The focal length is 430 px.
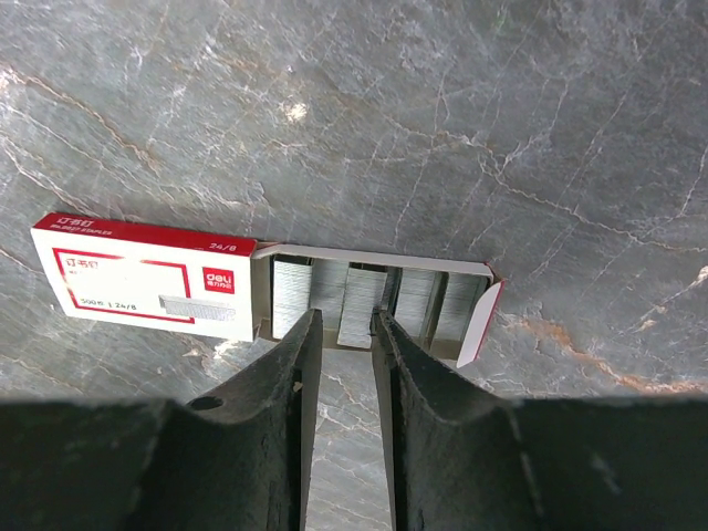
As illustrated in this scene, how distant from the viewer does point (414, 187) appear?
0.414 ft

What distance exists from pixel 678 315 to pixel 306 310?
0.130m

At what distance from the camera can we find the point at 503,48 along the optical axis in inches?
4.01

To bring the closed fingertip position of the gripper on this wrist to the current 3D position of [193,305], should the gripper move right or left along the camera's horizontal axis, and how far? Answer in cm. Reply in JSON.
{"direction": "left", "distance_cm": 5.2}

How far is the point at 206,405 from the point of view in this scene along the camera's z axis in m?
0.073

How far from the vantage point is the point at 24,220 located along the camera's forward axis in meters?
0.144

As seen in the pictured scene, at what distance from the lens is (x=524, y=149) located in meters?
0.117

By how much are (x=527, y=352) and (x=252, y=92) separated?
0.133 metres

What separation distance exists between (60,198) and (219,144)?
0.195ft

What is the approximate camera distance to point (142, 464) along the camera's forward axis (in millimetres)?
34

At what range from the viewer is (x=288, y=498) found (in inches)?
3.48

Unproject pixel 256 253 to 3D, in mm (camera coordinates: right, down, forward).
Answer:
(-30, -4, 137)

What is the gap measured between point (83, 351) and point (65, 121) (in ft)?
0.349

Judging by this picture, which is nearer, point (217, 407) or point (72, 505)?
point (72, 505)

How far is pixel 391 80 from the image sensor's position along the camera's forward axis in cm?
10.8

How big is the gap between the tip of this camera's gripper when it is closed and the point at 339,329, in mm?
12

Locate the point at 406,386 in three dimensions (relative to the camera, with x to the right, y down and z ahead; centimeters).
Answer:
(1.1, 2.4, 8.7)

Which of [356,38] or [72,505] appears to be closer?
[72,505]

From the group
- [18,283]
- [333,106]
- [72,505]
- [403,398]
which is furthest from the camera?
[18,283]

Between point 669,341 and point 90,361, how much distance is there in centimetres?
23.4

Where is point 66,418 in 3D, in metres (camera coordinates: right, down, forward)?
(-0.022, 0.012, 0.034)

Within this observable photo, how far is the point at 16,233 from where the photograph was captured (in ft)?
0.485

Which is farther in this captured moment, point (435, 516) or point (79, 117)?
point (79, 117)

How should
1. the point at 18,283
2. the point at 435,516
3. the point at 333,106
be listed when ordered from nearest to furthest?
the point at 435,516, the point at 333,106, the point at 18,283

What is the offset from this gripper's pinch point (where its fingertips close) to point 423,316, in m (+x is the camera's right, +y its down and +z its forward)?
(0.027, 0.000, 0.004)

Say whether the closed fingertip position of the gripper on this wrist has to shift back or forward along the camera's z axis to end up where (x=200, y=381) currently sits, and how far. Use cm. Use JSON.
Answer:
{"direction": "forward", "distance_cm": 4.2}

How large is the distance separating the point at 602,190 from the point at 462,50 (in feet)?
0.188
